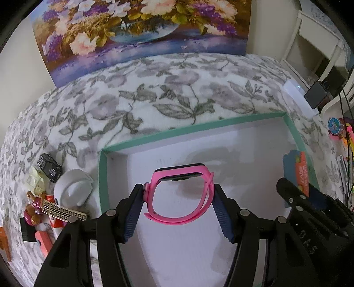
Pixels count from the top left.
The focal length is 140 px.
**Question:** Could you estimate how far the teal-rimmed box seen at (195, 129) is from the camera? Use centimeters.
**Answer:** 16.5

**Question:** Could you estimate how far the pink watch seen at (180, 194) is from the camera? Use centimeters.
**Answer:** 15.4

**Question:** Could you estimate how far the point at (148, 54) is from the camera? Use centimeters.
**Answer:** 27.8

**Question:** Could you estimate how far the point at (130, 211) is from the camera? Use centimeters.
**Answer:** 7.7

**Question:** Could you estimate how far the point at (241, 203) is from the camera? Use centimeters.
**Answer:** 14.7

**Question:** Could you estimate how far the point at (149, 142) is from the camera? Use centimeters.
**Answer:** 16.4

